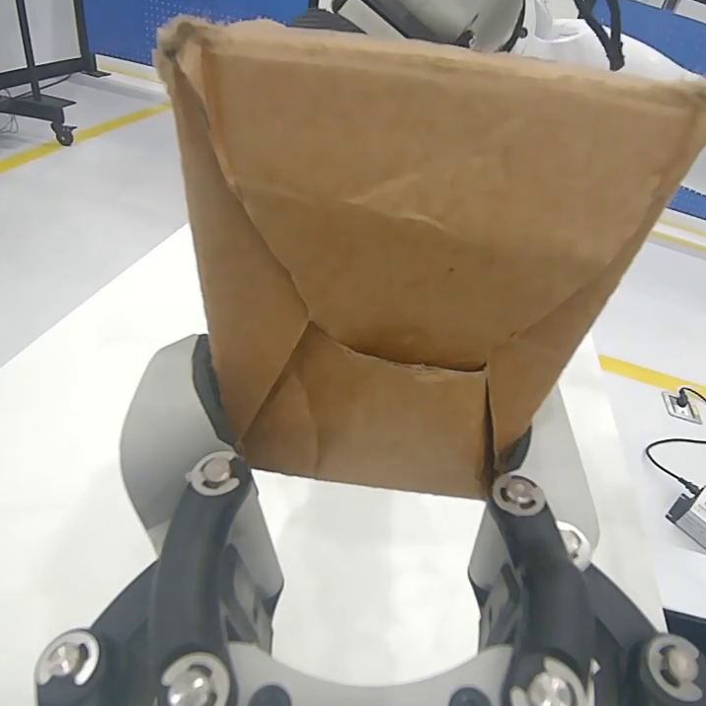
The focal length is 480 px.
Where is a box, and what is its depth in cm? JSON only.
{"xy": [417, 226], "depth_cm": 7.4}
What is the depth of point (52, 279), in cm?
141.9
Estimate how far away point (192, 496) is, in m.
0.080
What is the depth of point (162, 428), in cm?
9.0
